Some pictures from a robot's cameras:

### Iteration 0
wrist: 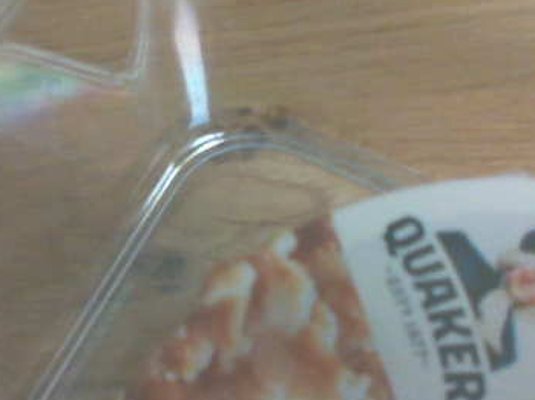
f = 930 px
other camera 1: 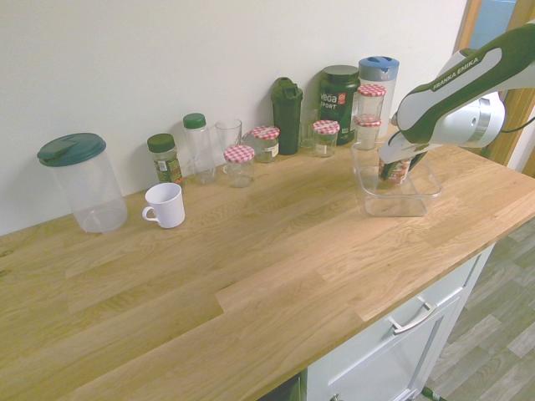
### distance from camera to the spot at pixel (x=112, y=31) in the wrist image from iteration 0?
Roughly 15.4in


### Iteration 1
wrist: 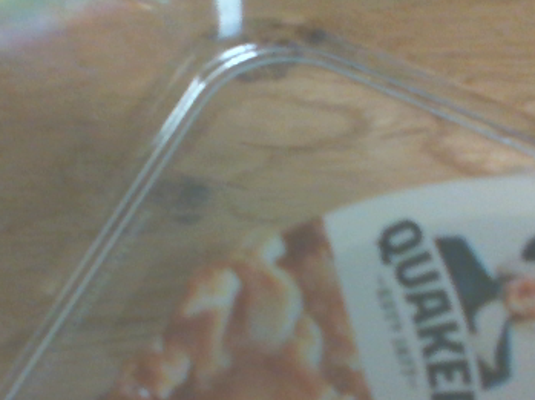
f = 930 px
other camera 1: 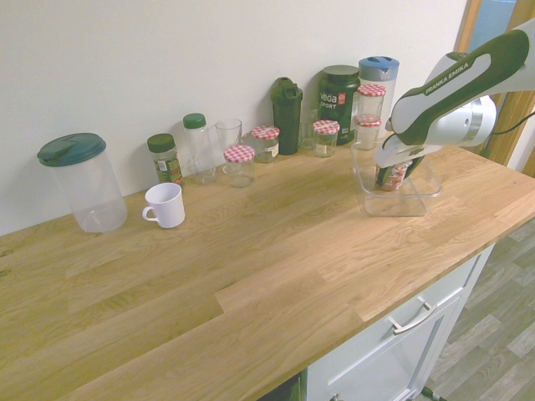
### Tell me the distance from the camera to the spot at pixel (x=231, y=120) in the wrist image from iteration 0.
Roughly 15.0in

